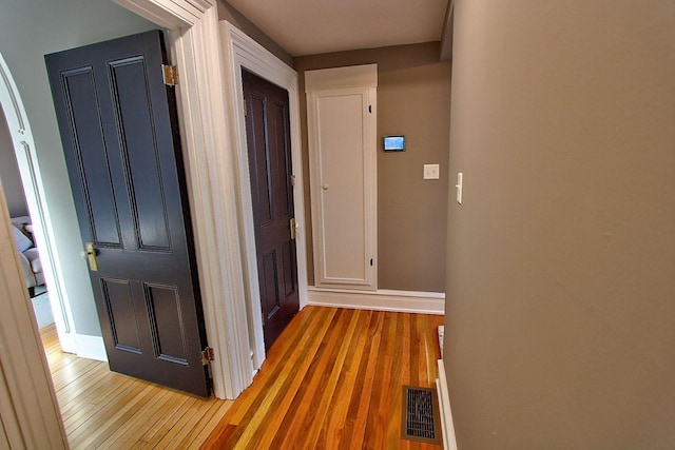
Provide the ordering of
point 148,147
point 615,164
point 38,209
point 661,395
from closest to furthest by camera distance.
1. point 661,395
2. point 615,164
3. point 148,147
4. point 38,209

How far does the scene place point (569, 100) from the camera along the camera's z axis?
0.42 metres

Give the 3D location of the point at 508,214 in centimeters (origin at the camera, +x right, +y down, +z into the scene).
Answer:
(40, -2, 67)

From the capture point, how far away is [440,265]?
2701 millimetres

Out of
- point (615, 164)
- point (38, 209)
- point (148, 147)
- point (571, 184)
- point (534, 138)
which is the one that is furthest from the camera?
point (38, 209)

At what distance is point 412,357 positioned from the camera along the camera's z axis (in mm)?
2146

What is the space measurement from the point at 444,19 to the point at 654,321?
2.38 m

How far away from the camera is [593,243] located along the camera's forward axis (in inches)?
14.1

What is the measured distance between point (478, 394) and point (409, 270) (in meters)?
1.87

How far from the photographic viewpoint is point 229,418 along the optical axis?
1667mm

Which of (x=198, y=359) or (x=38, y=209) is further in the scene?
(x=38, y=209)

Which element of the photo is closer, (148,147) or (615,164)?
(615,164)

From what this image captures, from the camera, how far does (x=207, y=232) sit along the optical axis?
1.64 meters

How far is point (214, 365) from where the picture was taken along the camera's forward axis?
180 cm

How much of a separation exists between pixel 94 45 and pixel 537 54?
7.08ft

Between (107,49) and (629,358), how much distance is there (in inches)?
91.9

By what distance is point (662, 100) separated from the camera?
10.2 inches

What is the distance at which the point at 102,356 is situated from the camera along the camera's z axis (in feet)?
7.38

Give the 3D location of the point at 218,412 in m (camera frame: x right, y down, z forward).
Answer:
(-0.71, 1.13, 1.72)

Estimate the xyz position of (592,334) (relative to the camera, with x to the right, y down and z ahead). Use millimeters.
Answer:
(323, 139, 363)

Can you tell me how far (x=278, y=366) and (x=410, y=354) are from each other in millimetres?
995

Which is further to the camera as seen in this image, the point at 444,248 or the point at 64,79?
the point at 444,248

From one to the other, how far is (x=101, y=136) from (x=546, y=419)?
7.55 feet
